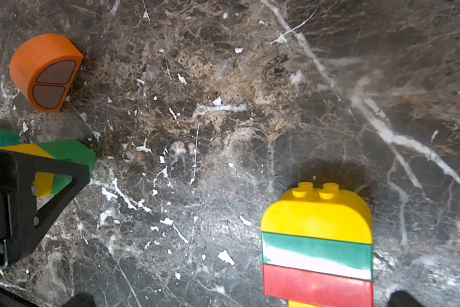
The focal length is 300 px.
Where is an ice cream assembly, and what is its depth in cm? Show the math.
Position in the image: (317, 265)
Edge pixels: (269, 296), (373, 293)
Apparent size = √((373 - 269)² + (296 - 293)²) = 104 px
True size ≈ 6.1 cm
Distance from the camera = focal length · true size / apparent size = 300 · 6.1 / 104 = 17.6 cm
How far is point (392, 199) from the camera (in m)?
0.184
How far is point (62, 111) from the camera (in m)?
0.300
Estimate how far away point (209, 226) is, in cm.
24.0
